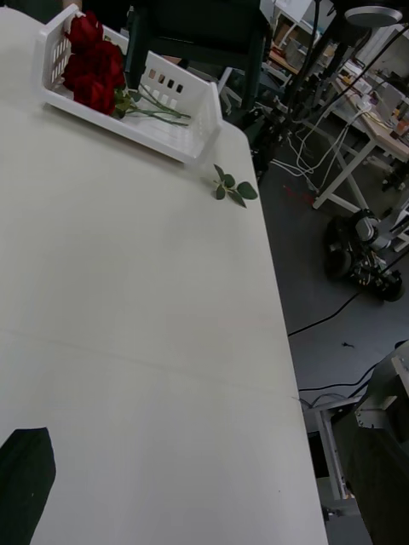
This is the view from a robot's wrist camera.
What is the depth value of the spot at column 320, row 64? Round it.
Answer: 39in
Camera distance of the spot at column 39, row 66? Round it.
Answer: 24in
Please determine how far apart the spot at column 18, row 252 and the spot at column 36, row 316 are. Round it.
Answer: 4in
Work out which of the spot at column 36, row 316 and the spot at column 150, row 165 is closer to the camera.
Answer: the spot at column 36, row 316
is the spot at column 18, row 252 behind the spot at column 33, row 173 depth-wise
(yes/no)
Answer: no
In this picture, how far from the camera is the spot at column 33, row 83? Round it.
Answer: 24in
